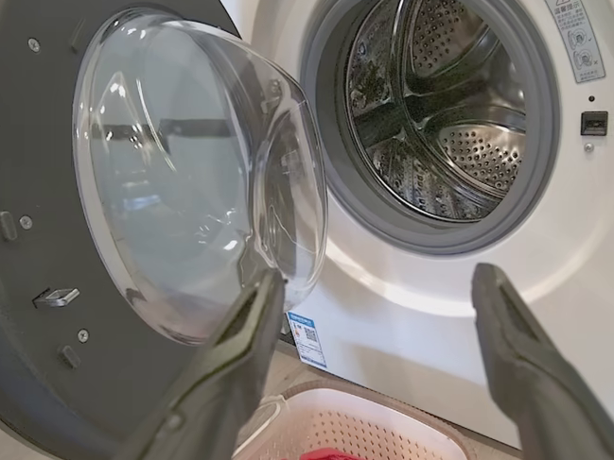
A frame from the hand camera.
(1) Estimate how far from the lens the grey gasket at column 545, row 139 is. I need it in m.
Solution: 0.411 meters or so.
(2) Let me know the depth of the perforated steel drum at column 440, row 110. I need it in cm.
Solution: About 80.7 centimeters from the camera.
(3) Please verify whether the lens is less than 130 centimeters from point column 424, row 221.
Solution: Yes
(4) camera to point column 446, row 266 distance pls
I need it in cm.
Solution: Maybe 57.6 centimeters.
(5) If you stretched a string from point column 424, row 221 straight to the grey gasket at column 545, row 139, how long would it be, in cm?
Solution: Around 21.4 centimeters.
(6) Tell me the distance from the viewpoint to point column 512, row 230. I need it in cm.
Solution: Its depth is about 49.1 centimeters.
